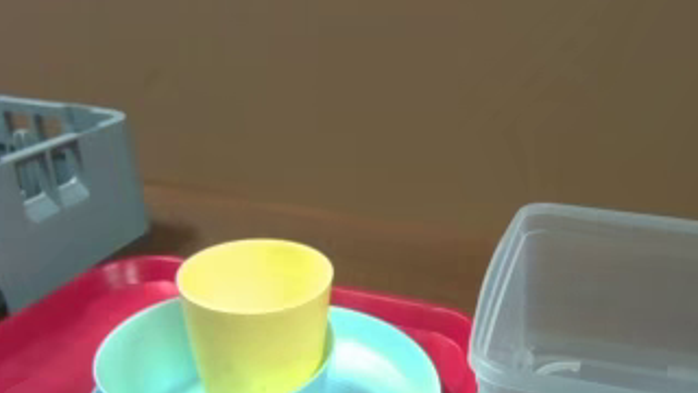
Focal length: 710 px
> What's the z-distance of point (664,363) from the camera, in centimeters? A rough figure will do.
42 centimeters or so.
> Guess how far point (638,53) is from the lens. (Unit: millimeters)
It's about 534 millimeters away.
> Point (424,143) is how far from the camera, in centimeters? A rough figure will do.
63 centimeters.
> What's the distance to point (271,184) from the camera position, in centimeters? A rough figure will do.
Close to 71 centimeters.
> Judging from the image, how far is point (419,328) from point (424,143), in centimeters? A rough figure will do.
It's about 21 centimeters.
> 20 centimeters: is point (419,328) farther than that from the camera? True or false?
True
